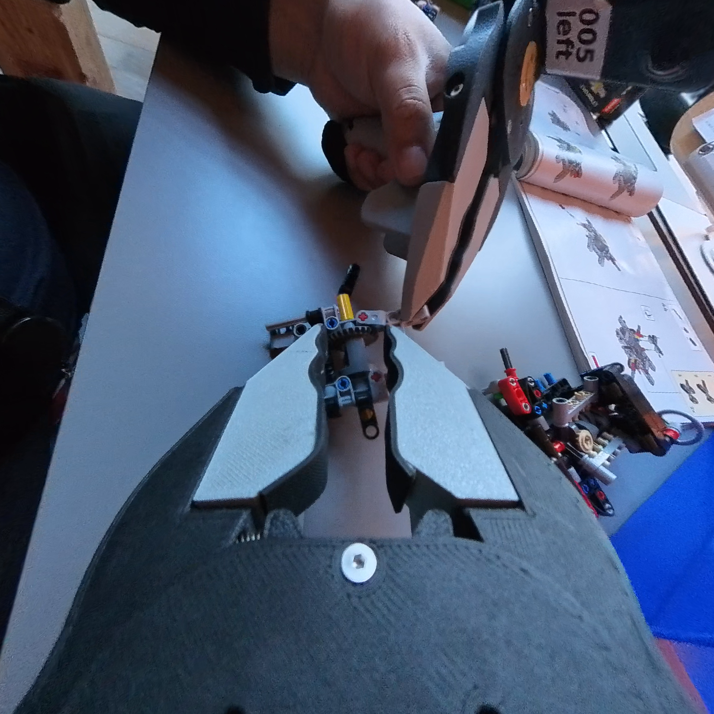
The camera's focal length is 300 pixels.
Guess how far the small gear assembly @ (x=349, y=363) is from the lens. Approximately 144 mm.
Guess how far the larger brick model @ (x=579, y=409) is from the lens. Approximately 181 mm.
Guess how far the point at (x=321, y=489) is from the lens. Approximately 76 mm.
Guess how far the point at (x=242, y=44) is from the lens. Approximately 199 mm.
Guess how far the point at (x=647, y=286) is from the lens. Approximately 325 mm.
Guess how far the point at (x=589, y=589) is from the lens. Approximately 50 mm.
